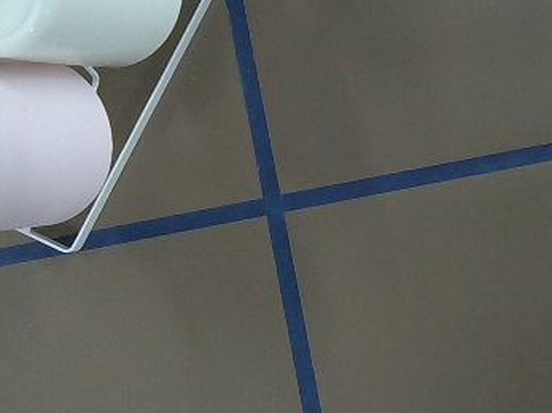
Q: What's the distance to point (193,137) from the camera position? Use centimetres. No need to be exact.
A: Depth: 41 cm.
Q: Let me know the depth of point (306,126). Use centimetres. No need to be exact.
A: I'd say 41 cm.
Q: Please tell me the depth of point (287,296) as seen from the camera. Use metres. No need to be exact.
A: Approximately 0.41 m.
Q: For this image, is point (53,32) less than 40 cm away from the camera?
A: yes
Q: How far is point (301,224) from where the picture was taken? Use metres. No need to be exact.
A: 0.41 m, roughly.
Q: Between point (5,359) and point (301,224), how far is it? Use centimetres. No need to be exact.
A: The distance is about 18 cm.
